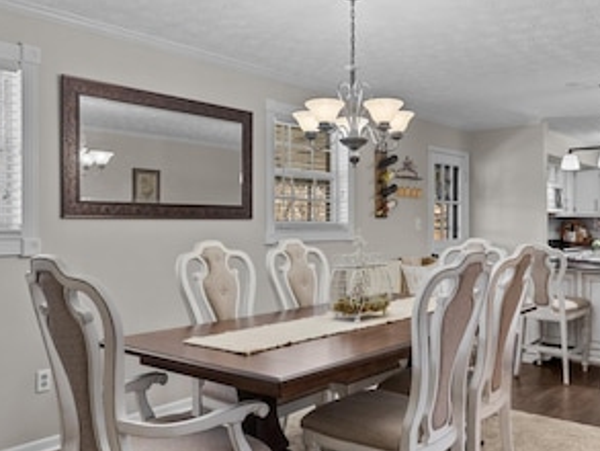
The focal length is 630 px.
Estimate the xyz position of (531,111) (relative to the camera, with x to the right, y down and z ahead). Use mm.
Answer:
(2362, -1151, 6211)

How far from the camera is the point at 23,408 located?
11.4 feet

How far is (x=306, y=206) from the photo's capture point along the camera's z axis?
5227mm

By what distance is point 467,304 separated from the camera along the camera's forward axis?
235 cm

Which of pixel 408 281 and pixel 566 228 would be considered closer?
pixel 408 281

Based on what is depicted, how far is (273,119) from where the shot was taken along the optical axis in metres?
4.89

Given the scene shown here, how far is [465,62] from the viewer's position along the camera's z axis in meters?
4.40

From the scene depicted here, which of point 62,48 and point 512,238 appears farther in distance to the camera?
point 512,238

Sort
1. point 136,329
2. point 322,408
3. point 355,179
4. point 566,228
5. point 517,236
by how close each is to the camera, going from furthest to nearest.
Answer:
point 566,228 > point 517,236 > point 355,179 > point 136,329 > point 322,408

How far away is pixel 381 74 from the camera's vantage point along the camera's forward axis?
483 cm

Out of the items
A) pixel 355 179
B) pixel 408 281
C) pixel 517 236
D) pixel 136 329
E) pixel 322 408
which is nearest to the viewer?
pixel 322 408

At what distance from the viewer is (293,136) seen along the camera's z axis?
16.9ft

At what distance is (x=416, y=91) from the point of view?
5382 millimetres

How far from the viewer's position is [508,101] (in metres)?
5.72

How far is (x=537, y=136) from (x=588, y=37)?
3.22m

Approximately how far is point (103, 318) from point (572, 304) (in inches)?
164

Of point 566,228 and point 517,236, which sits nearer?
point 517,236

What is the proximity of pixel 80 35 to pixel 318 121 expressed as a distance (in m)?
1.53

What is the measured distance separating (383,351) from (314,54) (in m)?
2.51

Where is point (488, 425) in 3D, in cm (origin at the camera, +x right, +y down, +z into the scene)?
(118, 123, 379)

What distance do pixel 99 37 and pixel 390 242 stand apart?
11.0 feet

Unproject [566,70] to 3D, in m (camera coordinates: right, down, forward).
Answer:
(2.00, -1.16, 4.57)

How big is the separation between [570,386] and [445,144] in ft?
10.5
